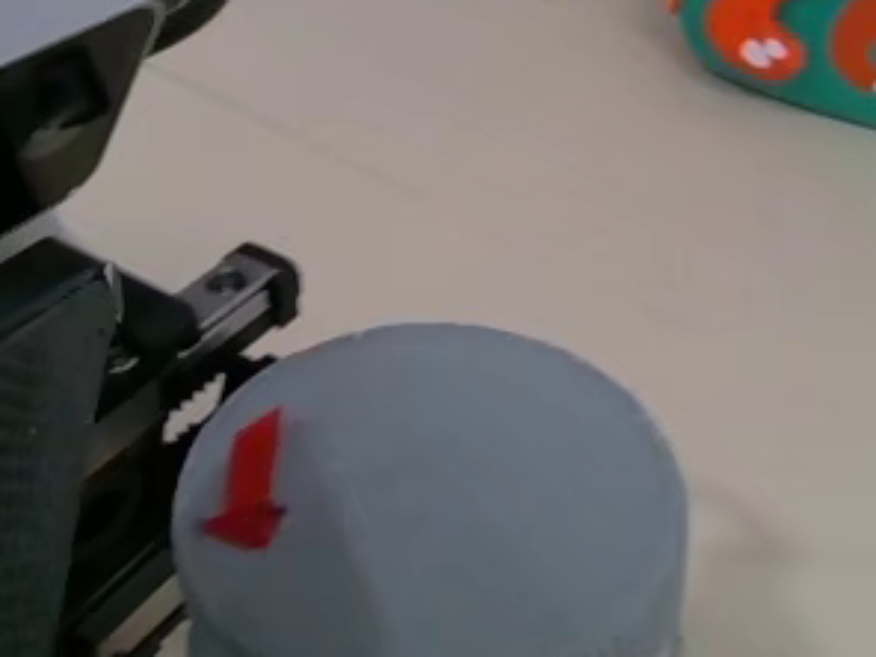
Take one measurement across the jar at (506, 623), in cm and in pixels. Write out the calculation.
Physical size ≈ 5.3 cm
Endpoints: (188, 605), (681, 633)
Apparent size = √((681 - 188)² + (633 - 605)²) = 494 px
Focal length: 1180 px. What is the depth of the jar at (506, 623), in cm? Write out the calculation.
Distance from the camera = focal length · physical size / apparent size = 1180 · 5.3 / 494 = 12.7 cm
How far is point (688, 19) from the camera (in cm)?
54.2
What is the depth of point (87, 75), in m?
0.13
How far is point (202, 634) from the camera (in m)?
0.12
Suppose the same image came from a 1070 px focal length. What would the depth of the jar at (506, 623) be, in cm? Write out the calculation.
Distance from the camera = focal length · physical size / apparent size = 1070 · 5.3 / 494 = 11.5 cm
